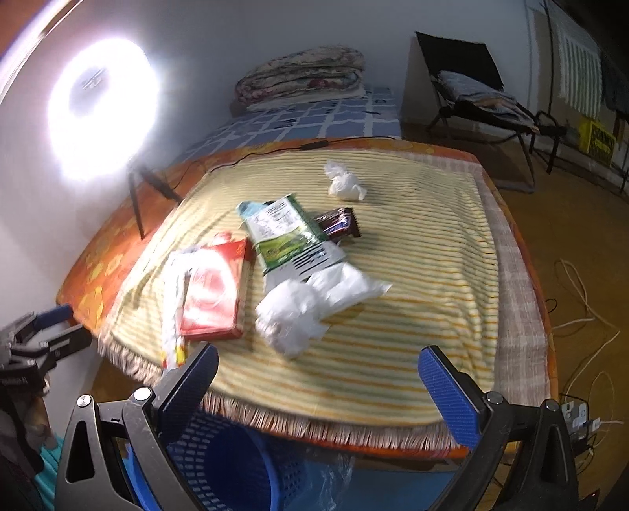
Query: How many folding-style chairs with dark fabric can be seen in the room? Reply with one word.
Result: One
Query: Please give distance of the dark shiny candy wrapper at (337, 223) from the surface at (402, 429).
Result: The actual distance between the dark shiny candy wrapper at (337, 223) and the surface at (402, 429) is close to 24.0 centimeters.
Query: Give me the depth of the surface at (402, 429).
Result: From where the picture was taken, the surface at (402, 429) is about 17.2 centimeters away.
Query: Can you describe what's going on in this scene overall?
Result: A gripper with blue pads faces a table covered by a striped yellow cloth, where a few packages and crumpled white pieces are gathered. A bright round light shines from the left. Behind the table are a bed with folded bedding and a dark chair.
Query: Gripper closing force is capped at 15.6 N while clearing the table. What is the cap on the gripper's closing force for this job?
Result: The closing force is capped at 15.6 N.
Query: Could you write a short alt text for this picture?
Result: A robot gripper reaches toward a cloth-covered table with packages and crumpled white plastic on it.
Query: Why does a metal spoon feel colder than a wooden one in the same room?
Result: Metal conducts heat away from your hand faster than wood does, so it feels colder.
